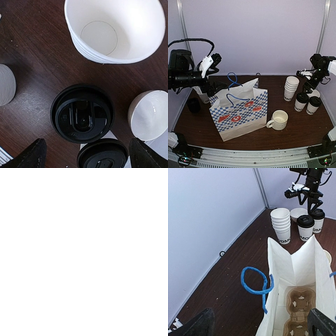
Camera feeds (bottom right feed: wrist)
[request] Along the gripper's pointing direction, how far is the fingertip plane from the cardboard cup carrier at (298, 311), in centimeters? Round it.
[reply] 20 centimeters.
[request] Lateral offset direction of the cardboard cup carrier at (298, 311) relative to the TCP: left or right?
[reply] Right.
